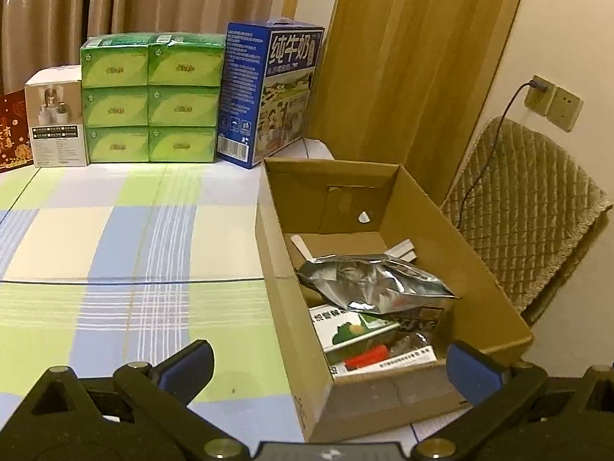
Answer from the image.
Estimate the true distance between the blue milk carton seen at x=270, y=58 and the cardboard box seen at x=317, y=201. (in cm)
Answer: Close to 27.7 centimeters.
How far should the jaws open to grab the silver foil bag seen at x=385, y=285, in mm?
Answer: Maybe 66 millimeters.
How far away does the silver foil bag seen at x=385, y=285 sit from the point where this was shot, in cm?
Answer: Estimated at 36.7 centimeters.
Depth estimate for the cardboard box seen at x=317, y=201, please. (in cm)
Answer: Its depth is about 53.1 centimeters.
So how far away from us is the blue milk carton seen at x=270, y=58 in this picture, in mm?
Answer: Its depth is about 561 millimeters.
